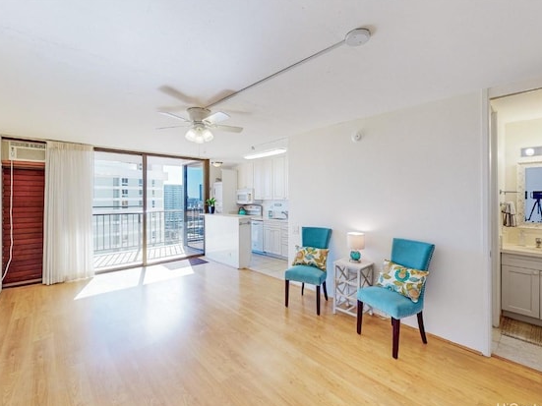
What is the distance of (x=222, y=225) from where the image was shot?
18.1 feet

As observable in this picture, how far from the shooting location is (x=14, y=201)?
3.88 meters

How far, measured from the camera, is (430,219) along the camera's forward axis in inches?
107

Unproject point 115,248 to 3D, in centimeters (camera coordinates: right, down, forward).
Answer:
(-365, 106, 575)

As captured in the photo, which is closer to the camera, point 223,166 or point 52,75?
point 52,75

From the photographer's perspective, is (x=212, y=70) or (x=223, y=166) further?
(x=223, y=166)

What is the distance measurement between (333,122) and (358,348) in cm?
269

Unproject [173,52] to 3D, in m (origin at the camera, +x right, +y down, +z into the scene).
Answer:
(-0.67, -1.03, 1.70)

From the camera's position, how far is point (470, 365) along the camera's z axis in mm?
2243

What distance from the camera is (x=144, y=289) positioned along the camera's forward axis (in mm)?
3936

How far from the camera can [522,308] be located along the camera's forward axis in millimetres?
2920

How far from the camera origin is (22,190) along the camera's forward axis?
12.9 feet

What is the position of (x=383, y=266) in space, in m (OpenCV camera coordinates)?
(1.30, 0.75, 2.97)

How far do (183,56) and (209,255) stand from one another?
485 cm

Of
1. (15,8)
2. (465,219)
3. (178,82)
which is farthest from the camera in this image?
(465,219)

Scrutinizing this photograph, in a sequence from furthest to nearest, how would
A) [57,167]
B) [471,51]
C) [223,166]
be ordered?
[223,166], [57,167], [471,51]

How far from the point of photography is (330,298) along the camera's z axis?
144 inches

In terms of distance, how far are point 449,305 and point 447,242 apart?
0.64m

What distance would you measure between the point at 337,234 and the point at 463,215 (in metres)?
1.45

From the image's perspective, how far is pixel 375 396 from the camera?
1866 mm

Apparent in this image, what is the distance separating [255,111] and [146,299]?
9.86ft

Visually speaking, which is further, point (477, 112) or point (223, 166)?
point (223, 166)

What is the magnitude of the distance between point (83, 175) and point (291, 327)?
4268 millimetres
